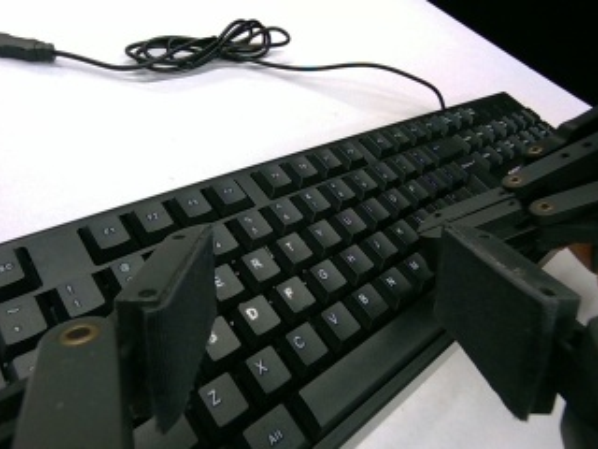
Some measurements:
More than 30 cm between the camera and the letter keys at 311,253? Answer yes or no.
No.

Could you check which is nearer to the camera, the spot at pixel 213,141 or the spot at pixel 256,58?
The spot at pixel 213,141.

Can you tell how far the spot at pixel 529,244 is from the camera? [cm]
18.1 cm.

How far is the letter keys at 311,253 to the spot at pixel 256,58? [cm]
19.7 cm.

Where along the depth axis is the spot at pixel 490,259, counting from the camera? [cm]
8.2 cm.

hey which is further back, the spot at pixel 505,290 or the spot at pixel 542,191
The spot at pixel 542,191.

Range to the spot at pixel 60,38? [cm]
27.3 cm.

